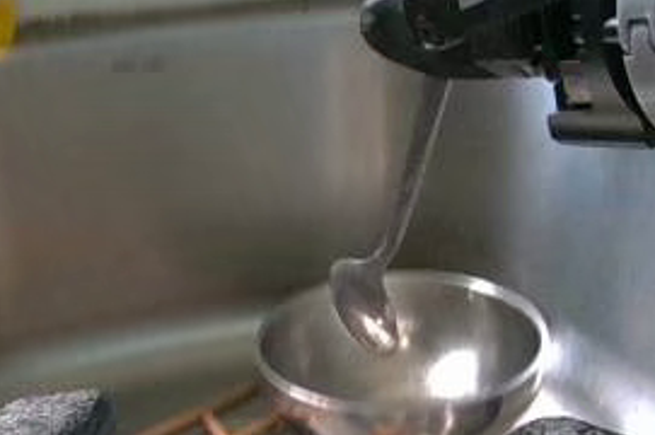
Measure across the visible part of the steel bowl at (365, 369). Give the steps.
Actual size ~ 14.1 cm
Opposite edges: (256, 357), (537, 388)
Size in the image = sqrt((537 - 256)**2 + (388 - 357)**2) = 283 px
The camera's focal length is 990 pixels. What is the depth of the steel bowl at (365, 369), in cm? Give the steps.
Distance from the camera = focal length * actual size / size in the image = 990 * 14.1 / 283 = 49.3 cm
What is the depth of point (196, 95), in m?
0.568
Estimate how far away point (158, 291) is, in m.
0.605
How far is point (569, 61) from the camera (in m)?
0.215
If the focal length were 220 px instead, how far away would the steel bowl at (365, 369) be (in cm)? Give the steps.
Distance from the camera = focal length * actual size / size in the image = 220 * 14.1 / 283 = 11.0 cm
